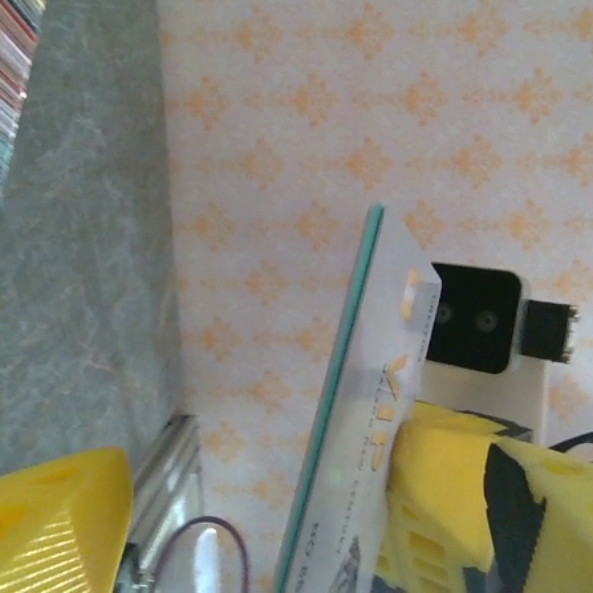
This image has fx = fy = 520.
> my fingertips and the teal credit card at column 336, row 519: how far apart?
14 millimeters in a straight line.
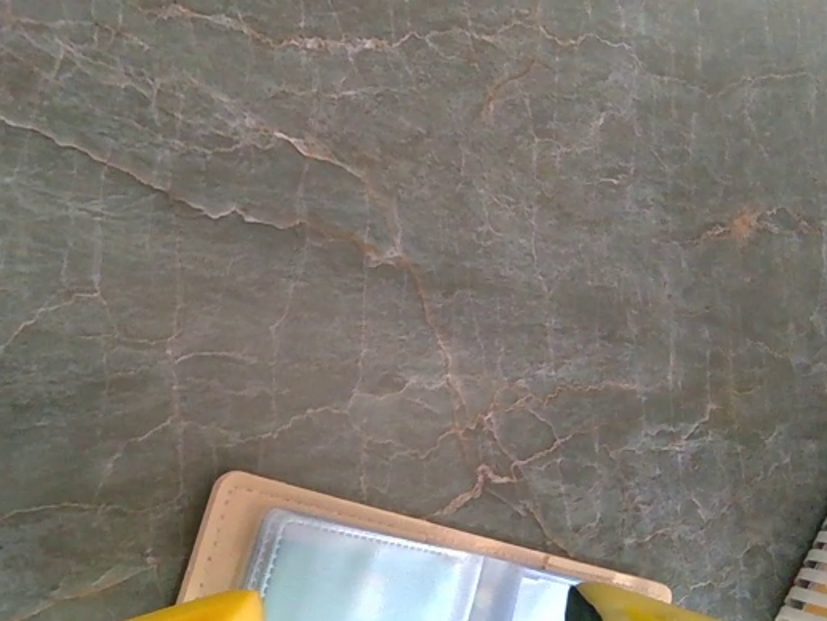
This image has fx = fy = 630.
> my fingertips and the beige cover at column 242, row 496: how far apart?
61 millimeters in a straight line.
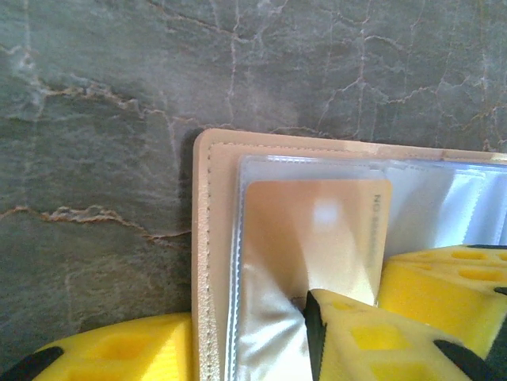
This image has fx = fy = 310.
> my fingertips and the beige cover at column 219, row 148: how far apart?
49 millimeters in a straight line.
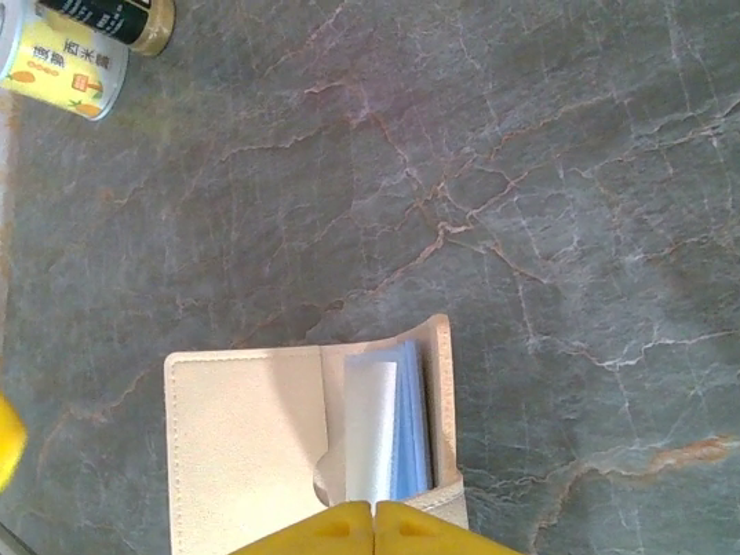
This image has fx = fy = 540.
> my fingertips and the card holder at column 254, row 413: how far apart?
119 millimeters in a straight line.
